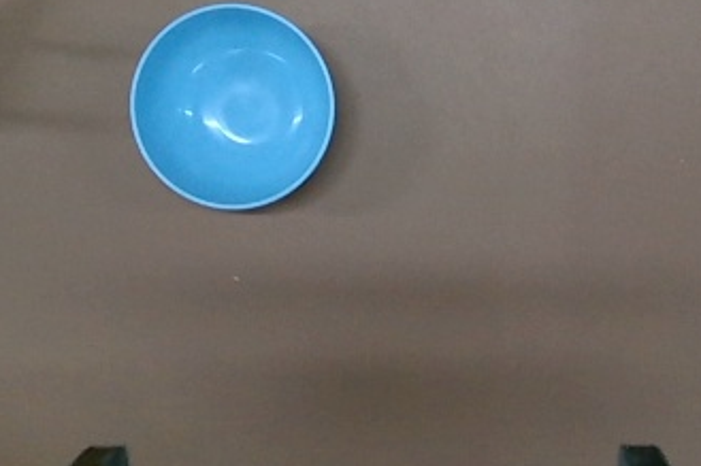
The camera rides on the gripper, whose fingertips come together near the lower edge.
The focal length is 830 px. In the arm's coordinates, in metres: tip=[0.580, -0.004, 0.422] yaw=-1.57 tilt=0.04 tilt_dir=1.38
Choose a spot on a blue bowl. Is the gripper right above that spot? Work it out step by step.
Blue bowl: pixel (235, 101)
Spot straight below the gripper: (435, 191)
Gap right in the image ≈ -0.138 m
Gap up in the image ≈ 0.067 m
Image right, in the arm's axes = (cos(yaw), sin(yaw)) = (cos(-1.57), sin(-1.57)) = (0.001, -1.000)
Image up, in the arm's axes = (-sin(yaw), cos(yaw)) = (1.000, 0.001)
Move = gap right * image right + gap up * image up = -0.138 * (0.001, -1.000) + 0.067 * (1.000, 0.001) = (0.067, 0.138) m
Target = tip + move = (0.580, -0.004) + (0.067, 0.138) = (0.647, 0.134) m
Length of the move = sqrt(0.067^2 + 0.138^2) = 0.153 m
Lined up (within 0.02 m)? 0.153 >= 0.02, so no
